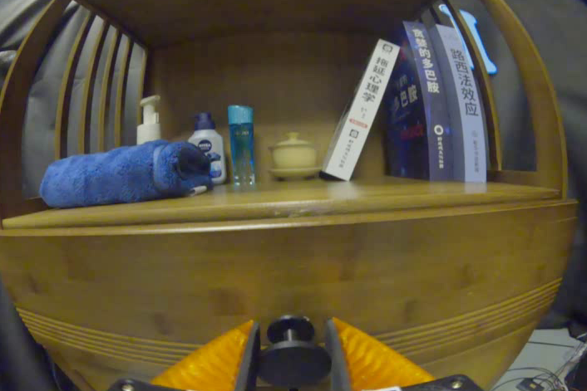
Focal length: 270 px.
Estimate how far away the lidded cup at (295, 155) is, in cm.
40.8
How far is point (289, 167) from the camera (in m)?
0.398
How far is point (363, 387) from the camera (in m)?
0.076
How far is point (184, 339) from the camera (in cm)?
14.6
